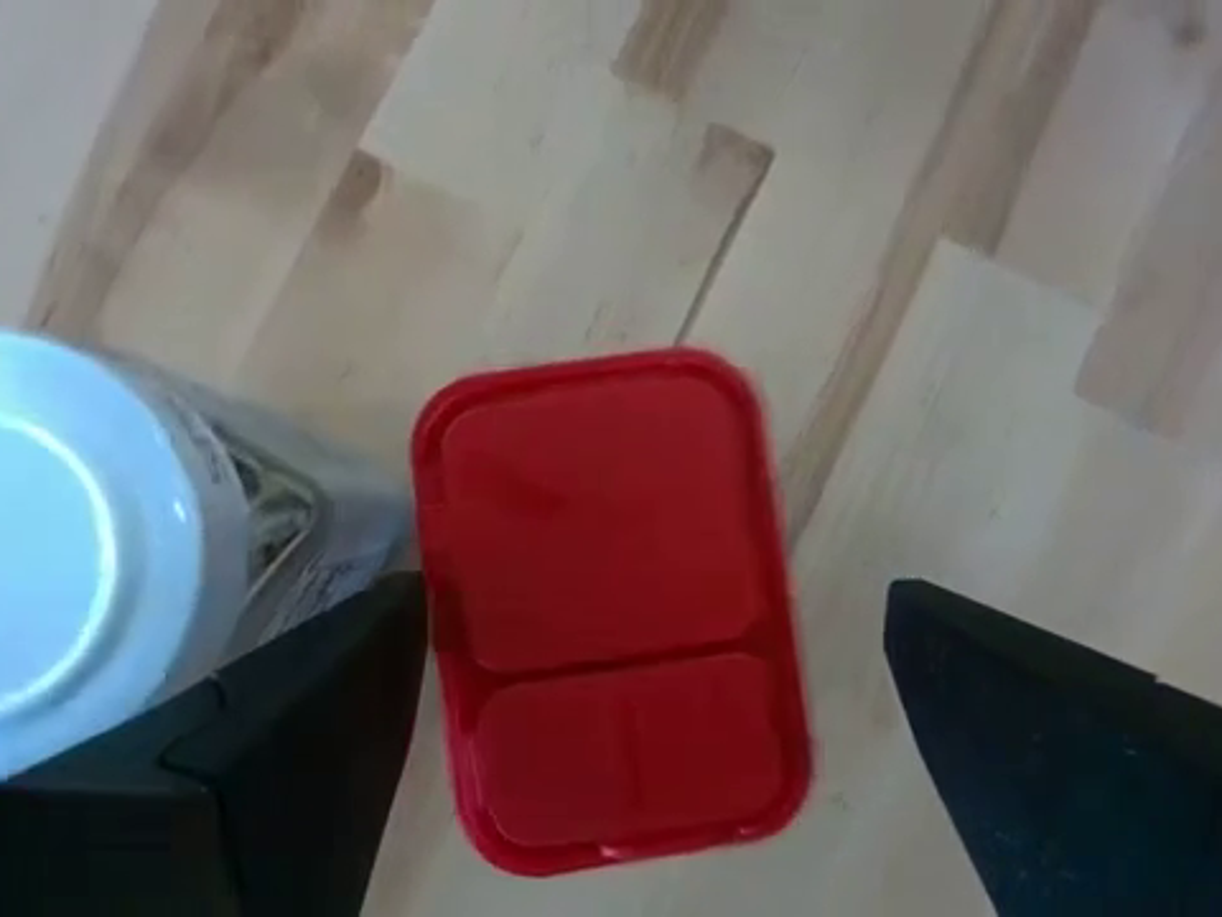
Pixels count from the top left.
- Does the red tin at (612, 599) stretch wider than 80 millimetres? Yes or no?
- no
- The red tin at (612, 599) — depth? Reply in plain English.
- Around 105 millimetres.
